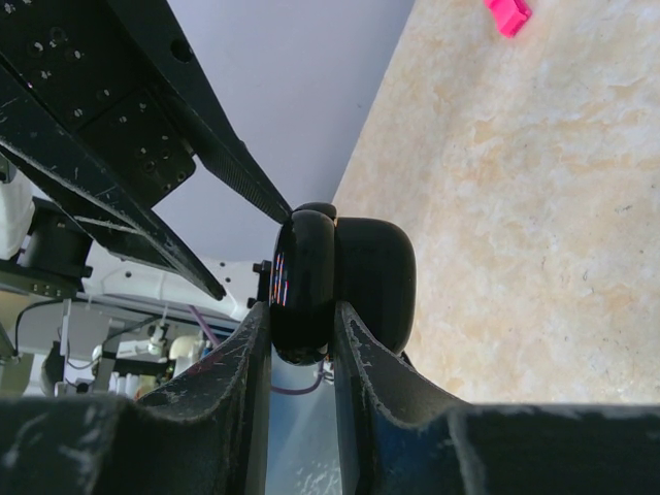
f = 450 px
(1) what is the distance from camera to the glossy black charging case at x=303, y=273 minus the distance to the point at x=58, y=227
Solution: -33.9 cm
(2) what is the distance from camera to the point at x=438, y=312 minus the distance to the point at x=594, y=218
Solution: 13.5 cm
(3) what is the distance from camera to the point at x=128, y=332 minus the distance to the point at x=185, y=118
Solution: 71.4 cm
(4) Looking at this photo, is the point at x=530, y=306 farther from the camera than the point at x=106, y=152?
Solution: yes
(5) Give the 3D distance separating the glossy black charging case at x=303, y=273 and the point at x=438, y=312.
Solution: 34.5 cm
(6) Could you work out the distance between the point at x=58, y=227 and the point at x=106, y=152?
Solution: 35.4 cm
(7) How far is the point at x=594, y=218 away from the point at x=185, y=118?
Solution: 29.0 cm
